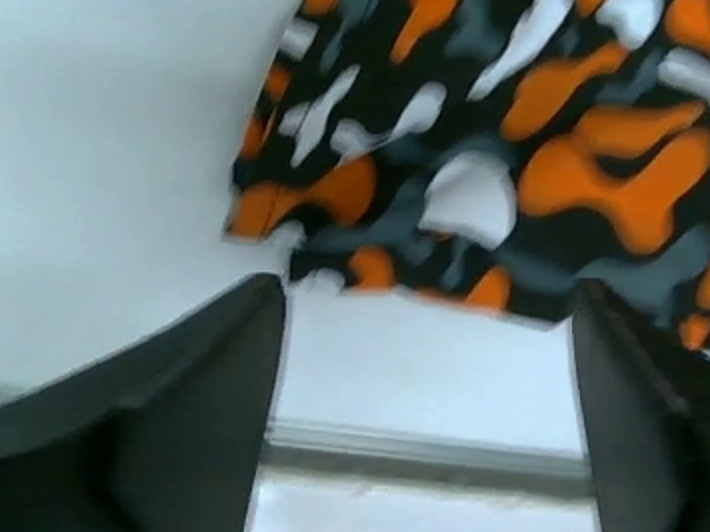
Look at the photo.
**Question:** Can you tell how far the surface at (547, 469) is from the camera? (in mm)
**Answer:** The surface at (547, 469) sits about 386 millimetres away.

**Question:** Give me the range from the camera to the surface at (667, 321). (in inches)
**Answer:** 12.1 inches.

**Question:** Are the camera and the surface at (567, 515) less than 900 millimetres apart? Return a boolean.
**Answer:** True

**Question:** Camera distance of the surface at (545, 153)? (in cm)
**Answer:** I'd say 27.2 centimetres.

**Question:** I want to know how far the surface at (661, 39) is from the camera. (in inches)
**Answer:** Looks like 9.7 inches.

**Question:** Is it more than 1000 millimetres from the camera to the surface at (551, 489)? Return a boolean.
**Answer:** False

